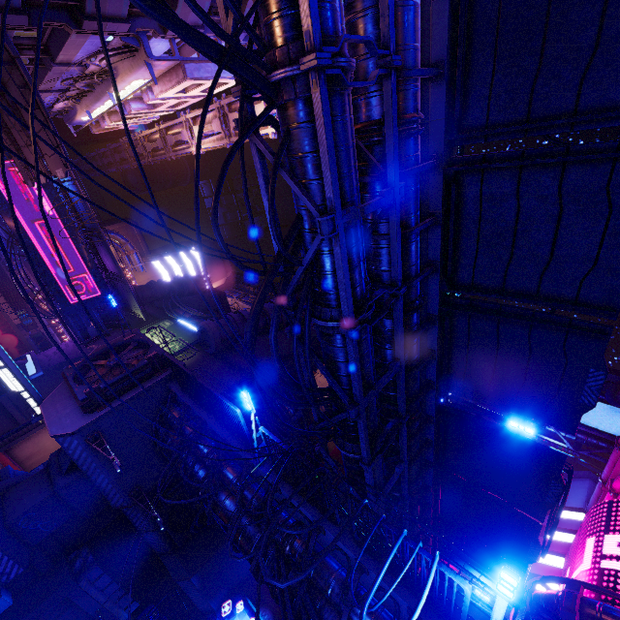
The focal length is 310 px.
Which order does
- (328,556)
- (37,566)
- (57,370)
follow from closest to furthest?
(328,556)
(37,566)
(57,370)

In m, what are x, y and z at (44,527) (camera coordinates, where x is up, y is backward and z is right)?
(-10.31, -14.70, -12.61)

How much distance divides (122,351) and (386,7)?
63.3 ft

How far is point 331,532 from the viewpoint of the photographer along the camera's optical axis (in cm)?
889

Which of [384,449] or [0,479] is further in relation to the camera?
[0,479]

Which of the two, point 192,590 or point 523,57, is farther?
point 192,590

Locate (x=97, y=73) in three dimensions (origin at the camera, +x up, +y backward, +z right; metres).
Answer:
(10.36, -13.55, -9.30)

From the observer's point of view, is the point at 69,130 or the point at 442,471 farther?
the point at 69,130

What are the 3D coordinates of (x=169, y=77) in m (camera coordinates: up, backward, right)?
(10.40, -13.89, -6.32)

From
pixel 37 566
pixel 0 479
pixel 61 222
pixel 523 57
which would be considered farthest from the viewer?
pixel 61 222

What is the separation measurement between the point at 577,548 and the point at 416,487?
49.4 ft

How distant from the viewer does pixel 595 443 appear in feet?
98.3

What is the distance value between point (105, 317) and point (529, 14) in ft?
125

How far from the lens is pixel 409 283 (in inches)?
354

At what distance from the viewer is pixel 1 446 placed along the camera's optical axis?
27719 mm

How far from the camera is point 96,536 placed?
58.8 ft

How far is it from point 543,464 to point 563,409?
2826 millimetres

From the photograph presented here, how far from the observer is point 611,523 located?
1808 centimetres

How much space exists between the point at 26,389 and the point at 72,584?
9985mm

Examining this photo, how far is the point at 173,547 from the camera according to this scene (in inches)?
822

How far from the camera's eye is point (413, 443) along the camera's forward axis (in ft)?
42.1

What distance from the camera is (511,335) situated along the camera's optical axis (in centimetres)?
977

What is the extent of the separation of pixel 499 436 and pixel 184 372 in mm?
13081
